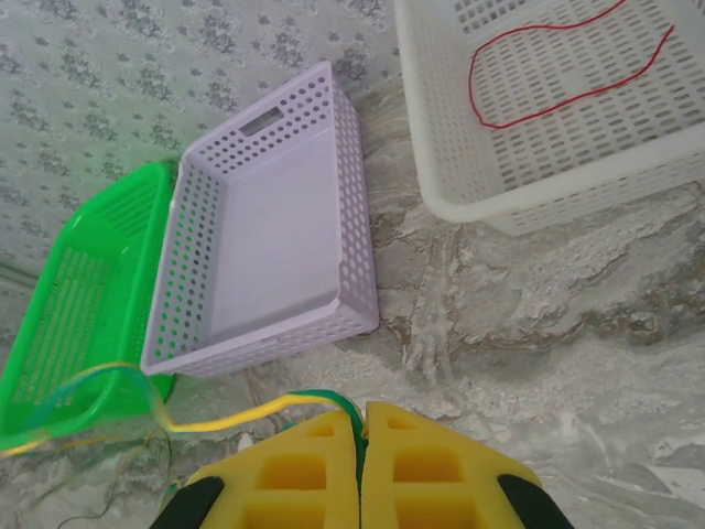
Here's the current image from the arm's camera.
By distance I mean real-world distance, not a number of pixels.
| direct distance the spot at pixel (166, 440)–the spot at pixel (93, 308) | 306 mm |
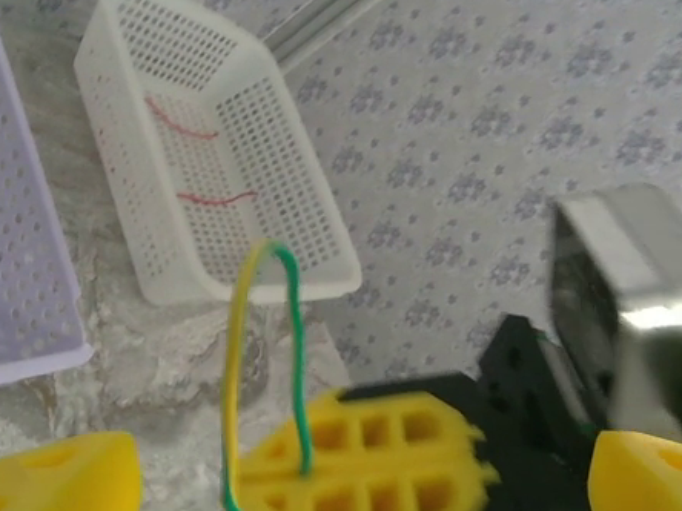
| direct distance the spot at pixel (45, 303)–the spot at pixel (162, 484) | 176 mm |
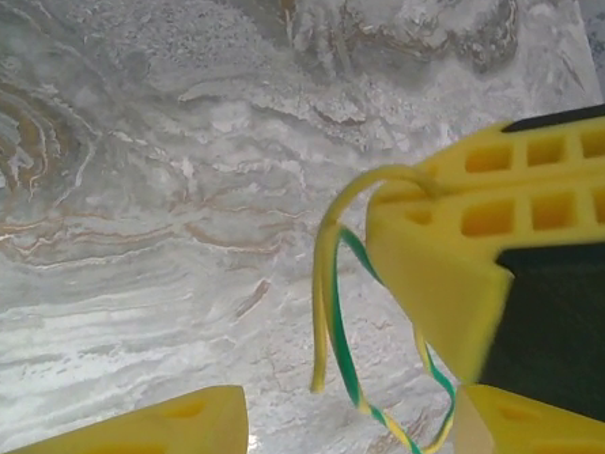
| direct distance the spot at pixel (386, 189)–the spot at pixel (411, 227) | 15 mm |
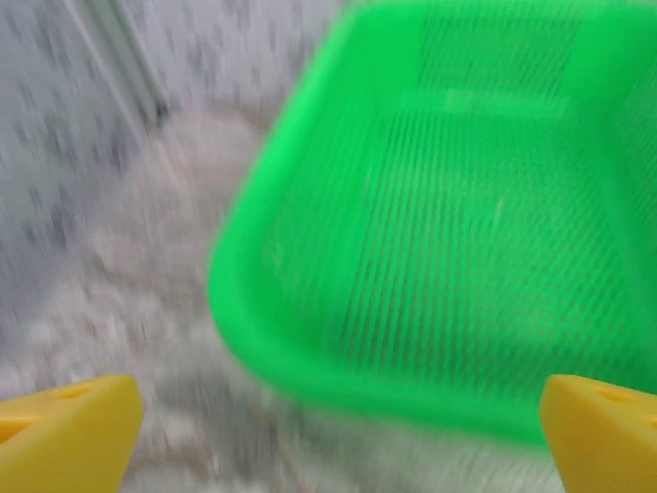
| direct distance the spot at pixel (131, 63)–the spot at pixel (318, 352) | 395 mm |
